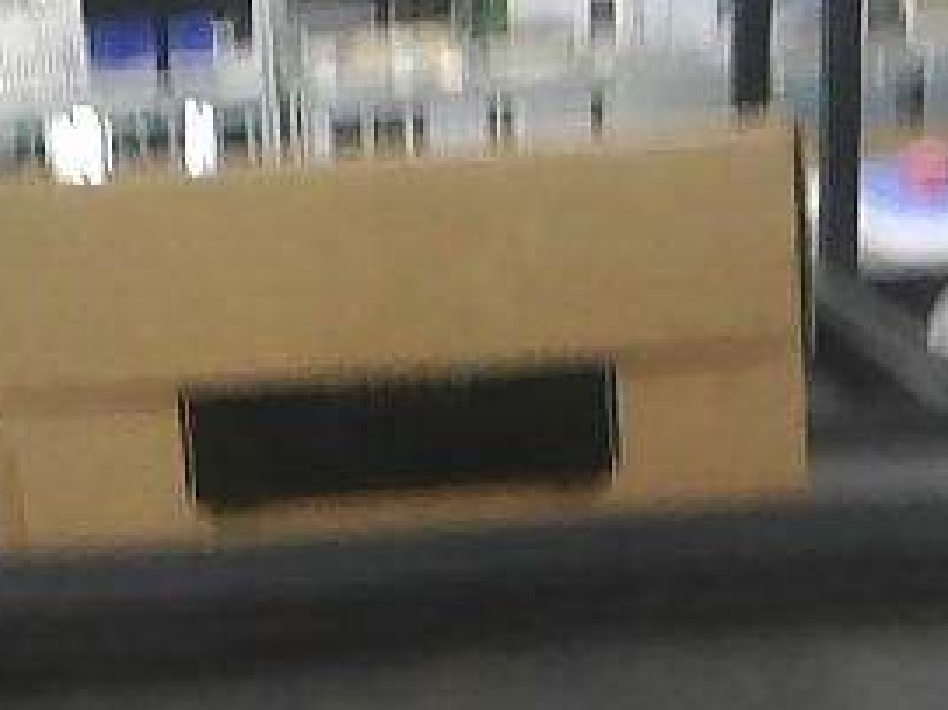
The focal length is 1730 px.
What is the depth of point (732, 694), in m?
0.885
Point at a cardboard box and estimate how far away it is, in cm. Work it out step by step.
Pixel: (603, 292)
Endpoints: (375, 164), (399, 520)
Apparent span = sqrt((399 - 375)**2 + (520 - 164)**2) = 357 px
Real span ~ 19.9 cm
Distance = focal length * real span / apparent span = 1730 * 19.9 / 357 = 96.4 cm
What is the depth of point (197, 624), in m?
0.951
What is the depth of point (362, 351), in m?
0.931
